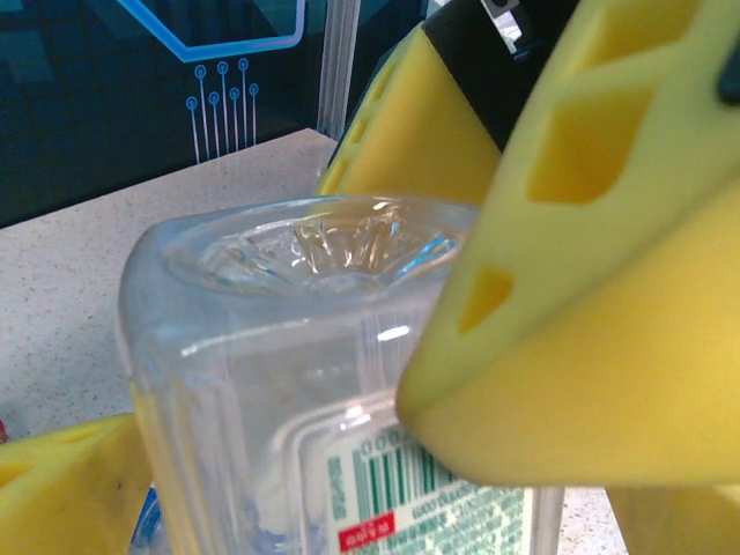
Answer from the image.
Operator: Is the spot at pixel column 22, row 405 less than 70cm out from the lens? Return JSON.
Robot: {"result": true}
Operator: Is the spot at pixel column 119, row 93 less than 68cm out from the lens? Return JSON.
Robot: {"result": true}
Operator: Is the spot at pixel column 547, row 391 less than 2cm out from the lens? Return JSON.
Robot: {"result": false}
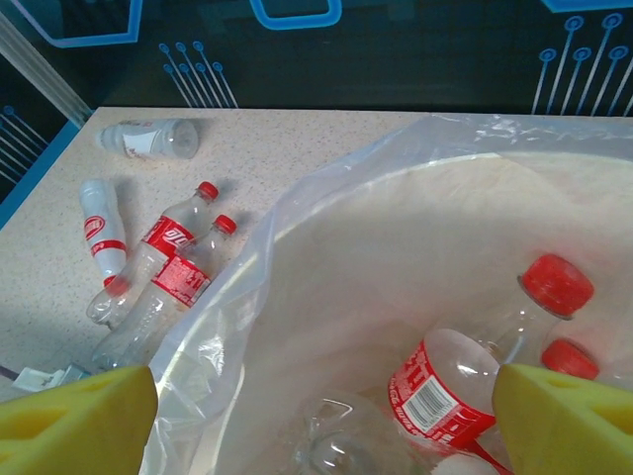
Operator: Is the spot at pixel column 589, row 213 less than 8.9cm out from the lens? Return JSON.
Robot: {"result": false}
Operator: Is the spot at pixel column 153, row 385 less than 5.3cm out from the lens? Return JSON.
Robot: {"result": false}
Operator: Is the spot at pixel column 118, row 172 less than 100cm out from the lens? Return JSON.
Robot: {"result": true}
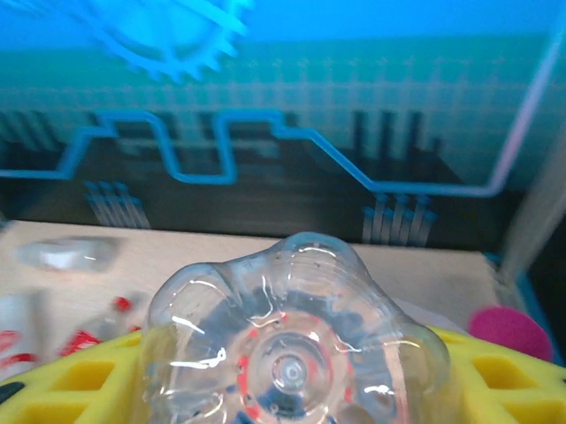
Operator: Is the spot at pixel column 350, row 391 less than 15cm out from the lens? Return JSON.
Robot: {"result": true}
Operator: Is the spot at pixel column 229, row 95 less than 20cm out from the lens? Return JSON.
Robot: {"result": false}
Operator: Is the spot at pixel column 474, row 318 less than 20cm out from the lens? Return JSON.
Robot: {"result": false}
